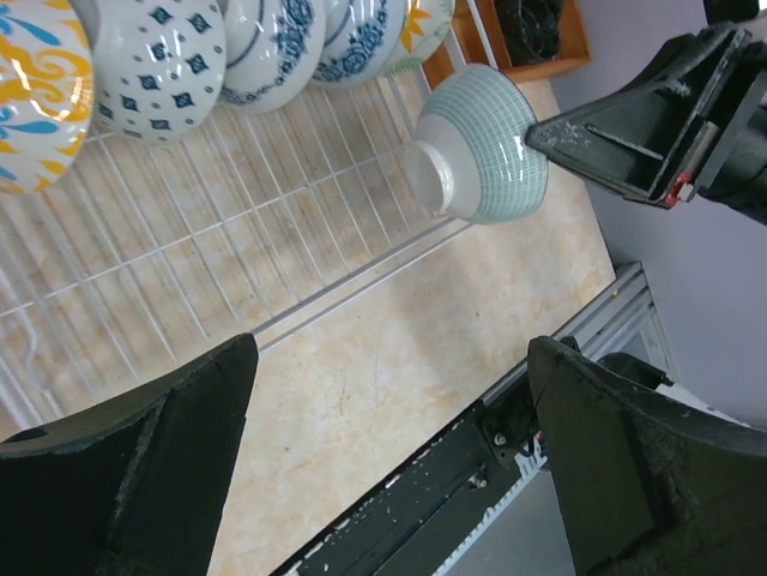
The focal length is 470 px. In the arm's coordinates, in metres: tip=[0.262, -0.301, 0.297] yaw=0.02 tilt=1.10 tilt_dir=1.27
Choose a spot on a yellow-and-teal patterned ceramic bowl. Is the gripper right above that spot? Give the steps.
Yellow-and-teal patterned ceramic bowl: pixel (46, 71)
Going straight down, the gripper lands at: (217, 352)
Gap right in the picture ≈ -0.115 m
Gap up in the picture ≈ 0.137 m
Picture right, in the arm's axes = (cos(yaw), sin(yaw)) = (cos(0.02), sin(0.02)) = (1.000, 0.020)
Picture up, in the arm's axes = (-sin(yaw), cos(yaw)) = (-0.020, 1.000)
Move = gap right * picture right + gap up * picture up = -0.115 * (1.000, 0.020) + 0.137 * (-0.020, 1.000) = (-0.118, 0.135) m
Target = tip + move = (0.262, -0.301) + (-0.118, 0.135) = (0.144, -0.166) m
Length of the move = sqrt((-0.118)^2 + 0.135^2) = 0.179 m
Lined up (within 0.02 m)? 0.179 >= 0.02, so no
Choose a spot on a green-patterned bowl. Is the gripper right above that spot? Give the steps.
Green-patterned bowl: pixel (472, 168)
Going straight down, the gripper lands at: (217, 352)
Gap right in the picture ≈ 0.111 m
Gap up in the picture ≈ 0.115 m
Picture right, in the arm's axes = (cos(yaw), sin(yaw)) = (cos(0.02), sin(0.02)) = (1.000, 0.020)
Picture up, in the arm's axes = (-sin(yaw), cos(yaw)) = (-0.020, 1.000)
Move = gap right * picture right + gap up * picture up = 0.111 * (1.000, 0.020) + 0.115 * (-0.020, 1.000) = (0.109, 0.117) m
Target = tip + move = (0.262, -0.301) + (0.109, 0.117) = (0.371, -0.184) m
Length of the move = sqrt(0.109^2 + 0.117^2) = 0.160 m
Lined up (within 0.02 m)? 0.160 >= 0.02, so no
